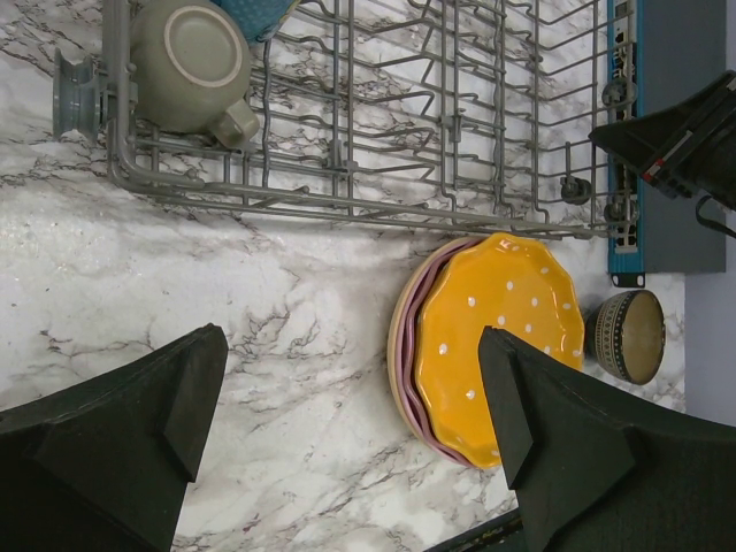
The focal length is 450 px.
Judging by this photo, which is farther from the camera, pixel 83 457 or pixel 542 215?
pixel 542 215

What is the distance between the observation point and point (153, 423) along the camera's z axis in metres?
0.103

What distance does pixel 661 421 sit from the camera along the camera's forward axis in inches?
2.83

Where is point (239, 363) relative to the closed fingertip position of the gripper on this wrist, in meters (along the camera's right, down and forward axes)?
(-0.084, 0.038, 0.162)

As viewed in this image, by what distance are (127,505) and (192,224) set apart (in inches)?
8.93

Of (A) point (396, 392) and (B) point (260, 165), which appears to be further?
(A) point (396, 392)

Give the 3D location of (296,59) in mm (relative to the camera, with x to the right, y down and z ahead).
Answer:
(-56, -165, 333)

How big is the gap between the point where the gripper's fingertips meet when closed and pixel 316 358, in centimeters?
20.3

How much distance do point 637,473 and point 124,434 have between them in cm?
9.3

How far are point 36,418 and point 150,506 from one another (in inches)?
1.51

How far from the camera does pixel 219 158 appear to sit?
11.87 inches

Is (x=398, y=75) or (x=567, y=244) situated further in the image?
(x=567, y=244)

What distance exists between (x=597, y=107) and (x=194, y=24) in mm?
522

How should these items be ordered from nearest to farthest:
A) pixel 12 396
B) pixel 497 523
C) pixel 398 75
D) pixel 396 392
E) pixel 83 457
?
pixel 83 457 < pixel 12 396 < pixel 396 392 < pixel 398 75 < pixel 497 523

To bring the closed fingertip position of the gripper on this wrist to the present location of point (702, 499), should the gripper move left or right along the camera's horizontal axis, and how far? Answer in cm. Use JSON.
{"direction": "right", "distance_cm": 4.7}

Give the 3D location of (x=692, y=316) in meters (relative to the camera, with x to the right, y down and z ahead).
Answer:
(0.542, 0.059, 0.753)

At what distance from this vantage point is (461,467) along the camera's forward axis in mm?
438

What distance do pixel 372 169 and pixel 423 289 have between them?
0.108 metres

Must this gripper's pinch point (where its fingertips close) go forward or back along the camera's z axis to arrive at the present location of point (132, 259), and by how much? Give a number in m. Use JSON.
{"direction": "forward", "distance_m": 0.123}

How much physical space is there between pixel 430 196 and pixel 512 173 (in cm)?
12.1

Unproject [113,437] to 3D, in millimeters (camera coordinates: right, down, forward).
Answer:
(-51, 30, 87)

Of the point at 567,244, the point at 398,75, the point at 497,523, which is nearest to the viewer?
the point at 398,75

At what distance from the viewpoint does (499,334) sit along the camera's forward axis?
0.134m

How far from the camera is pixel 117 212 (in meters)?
0.267

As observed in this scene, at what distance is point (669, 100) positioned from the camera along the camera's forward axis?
0.605 metres

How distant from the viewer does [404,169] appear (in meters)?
0.393

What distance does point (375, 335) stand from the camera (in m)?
0.377
